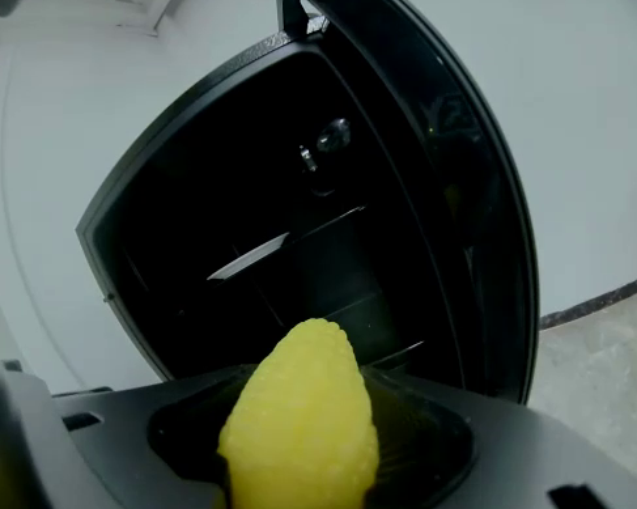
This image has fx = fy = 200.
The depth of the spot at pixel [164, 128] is 14 centimetres.
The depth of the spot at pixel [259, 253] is 32 centimetres.
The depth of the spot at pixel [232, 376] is 7 centimetres.
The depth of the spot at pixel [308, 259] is 47 centimetres.
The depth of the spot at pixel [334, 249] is 46 centimetres.
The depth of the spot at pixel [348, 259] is 46 centimetres.
